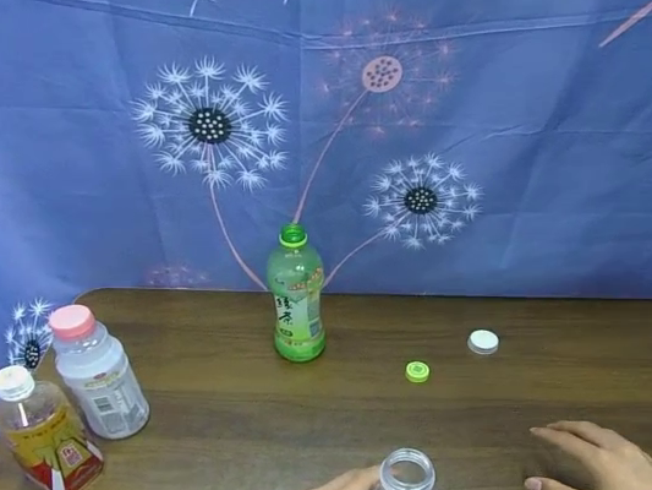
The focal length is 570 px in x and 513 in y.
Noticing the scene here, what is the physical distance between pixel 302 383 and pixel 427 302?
248 mm

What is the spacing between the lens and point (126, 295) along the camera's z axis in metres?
0.854

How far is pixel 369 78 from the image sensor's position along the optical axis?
0.617 meters

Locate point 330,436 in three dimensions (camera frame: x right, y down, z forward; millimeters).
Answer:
(5, 241, 621)

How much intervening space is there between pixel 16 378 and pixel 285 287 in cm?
28.9

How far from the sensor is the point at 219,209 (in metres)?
0.748

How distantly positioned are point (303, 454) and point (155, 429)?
0.586 ft

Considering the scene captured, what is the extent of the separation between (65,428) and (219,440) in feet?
0.554

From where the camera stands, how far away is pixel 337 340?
77.7cm

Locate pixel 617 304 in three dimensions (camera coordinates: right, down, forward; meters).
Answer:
(0.425, 0.097, 0.822)

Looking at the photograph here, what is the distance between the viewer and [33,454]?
50.4 centimetres

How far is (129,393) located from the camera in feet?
1.948

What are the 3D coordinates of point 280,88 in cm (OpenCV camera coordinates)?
(-4.9, -18.2, 64.1)

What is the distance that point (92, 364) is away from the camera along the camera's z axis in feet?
1.796

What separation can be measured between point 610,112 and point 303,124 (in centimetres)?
33.1

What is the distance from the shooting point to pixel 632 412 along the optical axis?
2.147ft

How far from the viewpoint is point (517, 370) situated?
0.712 metres
